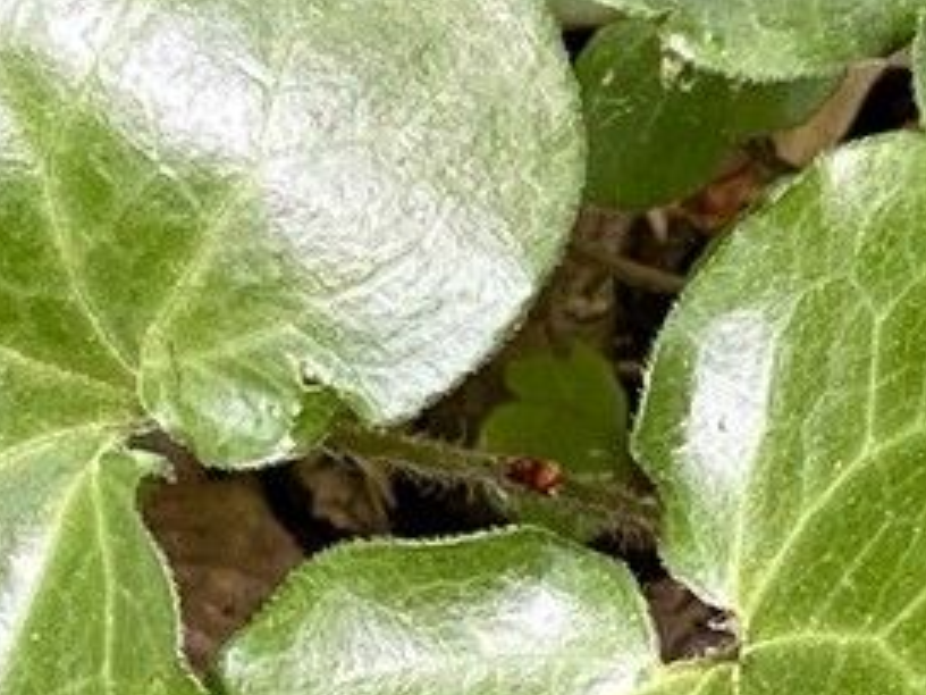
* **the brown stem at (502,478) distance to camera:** 28.1 centimeters
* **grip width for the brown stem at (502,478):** 0.3 centimeters
